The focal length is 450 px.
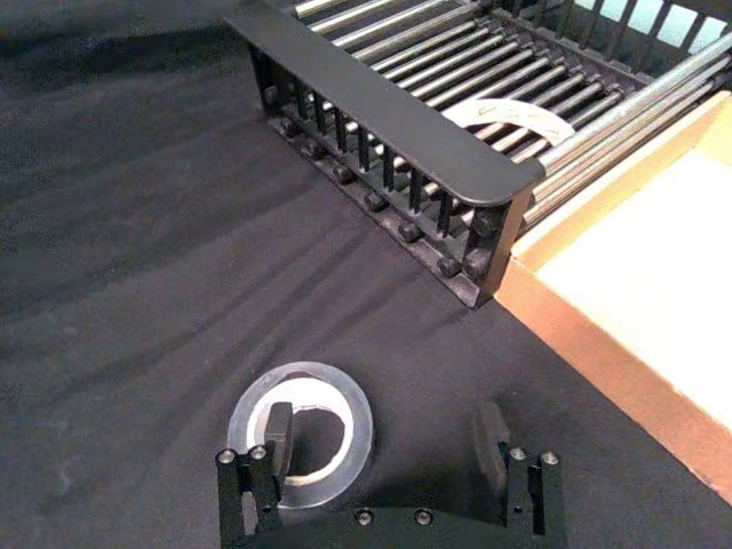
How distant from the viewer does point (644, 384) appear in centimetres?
18.3

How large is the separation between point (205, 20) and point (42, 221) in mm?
274

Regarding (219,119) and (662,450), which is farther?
(219,119)

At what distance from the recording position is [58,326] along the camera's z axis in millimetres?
243

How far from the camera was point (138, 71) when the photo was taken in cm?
39.4

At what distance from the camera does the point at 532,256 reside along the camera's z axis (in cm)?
22.6

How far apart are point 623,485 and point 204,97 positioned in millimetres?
381

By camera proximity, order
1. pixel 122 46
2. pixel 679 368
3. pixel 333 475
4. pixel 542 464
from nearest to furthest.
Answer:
1. pixel 542 464
2. pixel 333 475
3. pixel 679 368
4. pixel 122 46

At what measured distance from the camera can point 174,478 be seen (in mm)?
196

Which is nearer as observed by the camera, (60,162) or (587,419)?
(587,419)

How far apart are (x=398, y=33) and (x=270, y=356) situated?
0.28 metres

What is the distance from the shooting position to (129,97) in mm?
370

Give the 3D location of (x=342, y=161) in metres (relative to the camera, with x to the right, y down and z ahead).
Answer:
(-0.017, -0.077, 0.290)

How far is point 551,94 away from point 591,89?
0.097ft

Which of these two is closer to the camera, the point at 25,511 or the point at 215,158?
the point at 25,511

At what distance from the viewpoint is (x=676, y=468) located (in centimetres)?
18.9

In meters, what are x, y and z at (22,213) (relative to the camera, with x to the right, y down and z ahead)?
(-0.230, -0.045, 0.296)

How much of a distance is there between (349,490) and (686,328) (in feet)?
0.61

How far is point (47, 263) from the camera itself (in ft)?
0.89

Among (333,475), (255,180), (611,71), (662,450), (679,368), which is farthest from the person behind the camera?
(611,71)

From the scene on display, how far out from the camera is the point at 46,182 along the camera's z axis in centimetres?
31.3

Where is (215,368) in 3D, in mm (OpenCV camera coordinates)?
(-77, 44, 225)

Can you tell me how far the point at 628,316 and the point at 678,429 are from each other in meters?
0.07
